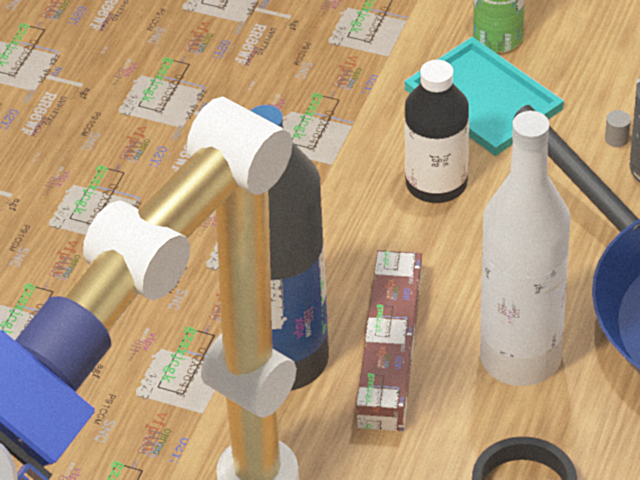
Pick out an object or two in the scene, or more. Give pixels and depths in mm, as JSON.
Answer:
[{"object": "bottle", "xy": [436, 136], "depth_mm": 2234}, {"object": "box", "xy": [389, 341], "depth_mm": 2138}]

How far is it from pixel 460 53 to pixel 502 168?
16.6cm

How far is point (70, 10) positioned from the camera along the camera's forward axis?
343.9cm

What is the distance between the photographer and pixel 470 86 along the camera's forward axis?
7.904ft

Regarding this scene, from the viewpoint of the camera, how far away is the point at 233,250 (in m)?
1.821

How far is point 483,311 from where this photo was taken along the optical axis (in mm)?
2107

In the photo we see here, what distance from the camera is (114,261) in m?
1.718

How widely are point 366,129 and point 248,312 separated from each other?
0.545 meters

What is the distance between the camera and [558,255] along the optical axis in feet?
6.649

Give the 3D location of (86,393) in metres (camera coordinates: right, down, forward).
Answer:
(-0.295, 0.194, 2.945)

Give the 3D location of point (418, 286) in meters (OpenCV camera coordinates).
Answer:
(0.093, 0.044, 2.194)

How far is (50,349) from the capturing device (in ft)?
5.491

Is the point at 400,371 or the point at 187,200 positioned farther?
the point at 400,371

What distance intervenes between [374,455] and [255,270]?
0.323 metres

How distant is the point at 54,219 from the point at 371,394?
1.143m

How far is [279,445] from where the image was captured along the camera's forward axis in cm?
206.1

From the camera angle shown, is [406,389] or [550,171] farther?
[550,171]

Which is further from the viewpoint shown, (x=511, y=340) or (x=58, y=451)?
(x=511, y=340)
